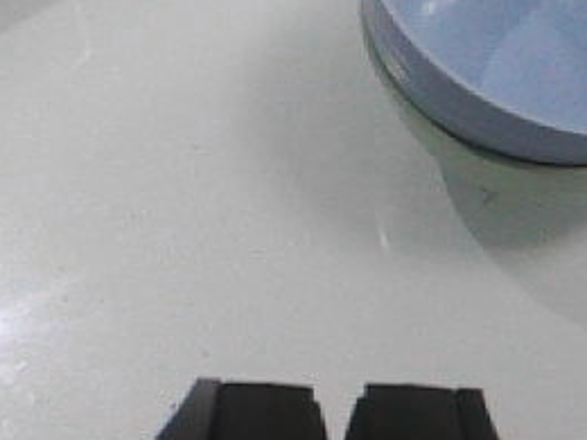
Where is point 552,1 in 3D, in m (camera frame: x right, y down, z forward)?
(0.094, -0.080, 0.400)

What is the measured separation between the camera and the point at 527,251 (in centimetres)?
37.4

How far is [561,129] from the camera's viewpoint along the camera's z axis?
0.990 ft

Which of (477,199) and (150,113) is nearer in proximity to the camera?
(477,199)

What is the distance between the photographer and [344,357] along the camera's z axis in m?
0.361

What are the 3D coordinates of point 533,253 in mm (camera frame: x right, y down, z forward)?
(82, 12, 373)

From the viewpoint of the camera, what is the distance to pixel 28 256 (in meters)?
0.392

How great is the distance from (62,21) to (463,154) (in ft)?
0.630

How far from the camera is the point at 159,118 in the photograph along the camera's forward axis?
41.6cm

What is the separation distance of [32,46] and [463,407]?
0.361m

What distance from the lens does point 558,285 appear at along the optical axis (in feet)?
1.202

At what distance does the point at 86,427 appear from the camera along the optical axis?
0.358 m

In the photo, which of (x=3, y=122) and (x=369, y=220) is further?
(x=3, y=122)

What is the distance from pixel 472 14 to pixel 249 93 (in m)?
0.088

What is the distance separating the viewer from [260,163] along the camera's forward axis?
401 mm

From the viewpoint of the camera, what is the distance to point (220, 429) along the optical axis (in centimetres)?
10.5

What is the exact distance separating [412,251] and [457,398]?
0.878 ft

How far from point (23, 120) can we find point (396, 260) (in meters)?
0.153

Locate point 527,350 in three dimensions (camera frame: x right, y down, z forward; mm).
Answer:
(76, 42, 356)

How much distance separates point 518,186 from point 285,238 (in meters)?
0.089
